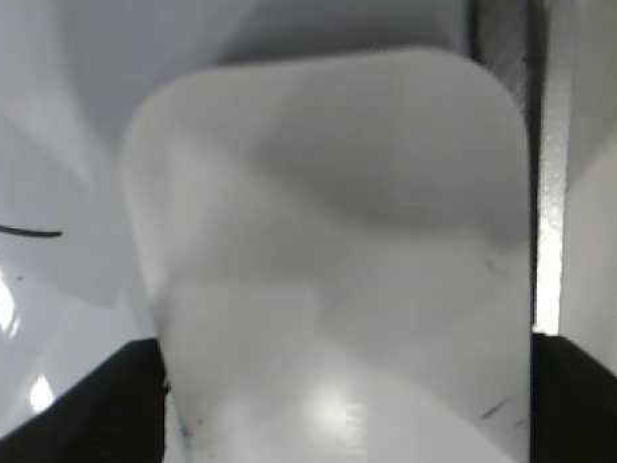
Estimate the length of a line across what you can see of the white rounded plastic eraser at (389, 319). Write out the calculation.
Real span ~ 6.1 cm
Endpoints: (156, 323), (528, 317)
Apparent span = sqrt((528 - 156)**2 + (323 - 317)**2) = 372 px
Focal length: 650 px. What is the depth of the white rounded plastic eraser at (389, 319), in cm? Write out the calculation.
Distance = focal length * real span / apparent span = 650 * 6.1 / 372 = 10.7 cm
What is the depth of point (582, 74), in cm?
12.5
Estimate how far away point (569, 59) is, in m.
0.123
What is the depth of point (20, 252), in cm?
13.6
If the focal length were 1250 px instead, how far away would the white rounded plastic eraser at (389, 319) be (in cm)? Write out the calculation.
Distance = focal length * real span / apparent span = 1250 * 6.1 / 372 = 20.5 cm
